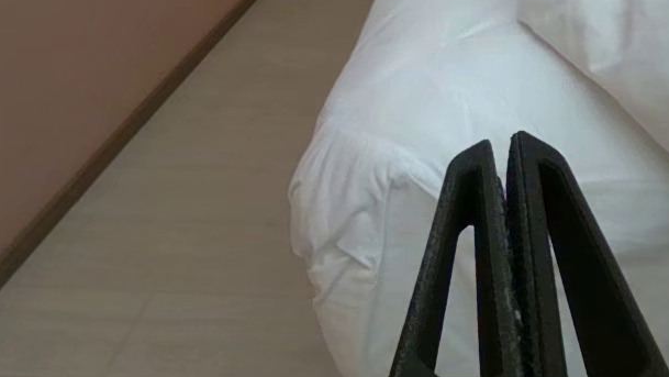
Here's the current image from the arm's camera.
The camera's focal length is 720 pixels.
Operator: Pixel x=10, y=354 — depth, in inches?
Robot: 45.4 inches.
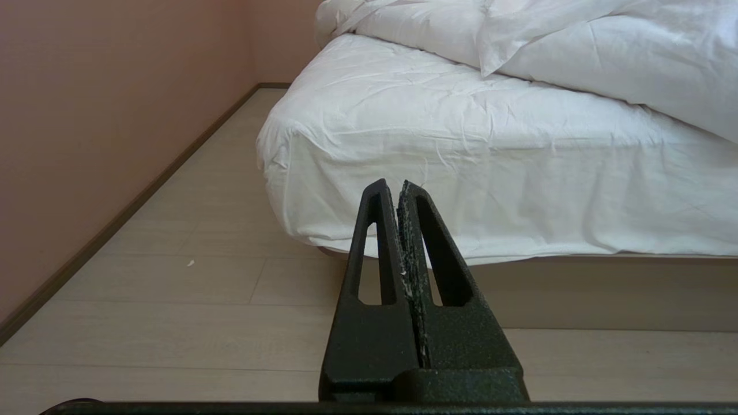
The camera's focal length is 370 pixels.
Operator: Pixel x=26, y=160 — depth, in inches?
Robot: 38.4 inches.
